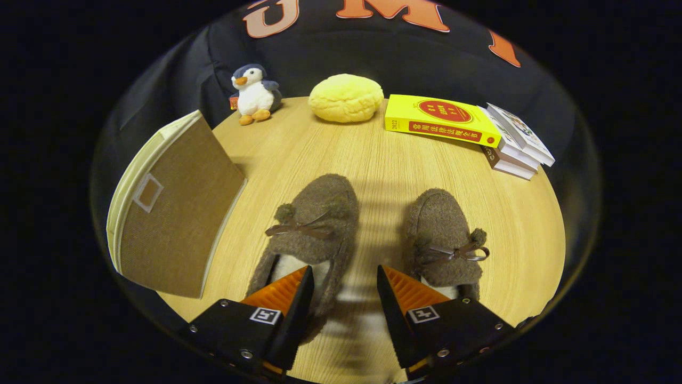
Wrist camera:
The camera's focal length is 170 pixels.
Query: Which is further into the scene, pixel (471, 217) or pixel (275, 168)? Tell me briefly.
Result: As for pixel (471, 217) and pixel (275, 168), the farther away is pixel (275, 168).
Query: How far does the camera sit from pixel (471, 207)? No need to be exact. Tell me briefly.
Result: The z-distance from the camera to pixel (471, 207) is 23 centimetres.
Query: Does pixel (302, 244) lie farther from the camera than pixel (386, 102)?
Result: no
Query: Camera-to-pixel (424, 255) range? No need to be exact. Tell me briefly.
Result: Pixel (424, 255) lies at roughly 14 centimetres from the camera.
